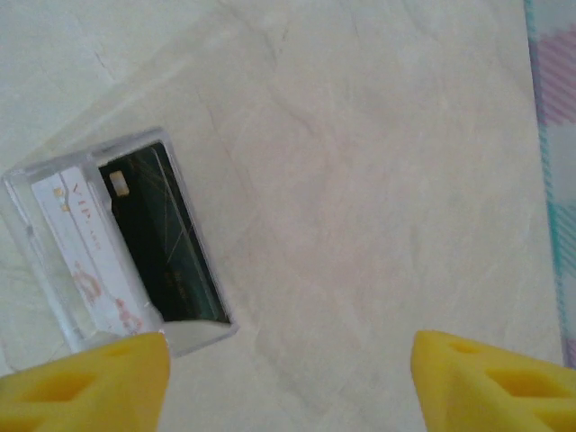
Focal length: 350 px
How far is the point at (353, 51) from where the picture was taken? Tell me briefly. Somewhere near 0.254 metres.
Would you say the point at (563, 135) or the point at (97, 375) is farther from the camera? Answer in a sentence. The farther one is the point at (563, 135).
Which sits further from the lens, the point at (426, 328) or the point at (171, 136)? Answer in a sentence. It would be the point at (426, 328).
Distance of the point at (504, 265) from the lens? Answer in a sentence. I'd estimate 0.349 metres.
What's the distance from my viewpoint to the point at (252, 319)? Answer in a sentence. It's about 0.243 metres away.
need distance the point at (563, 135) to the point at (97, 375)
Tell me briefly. About 0.431 metres apart.
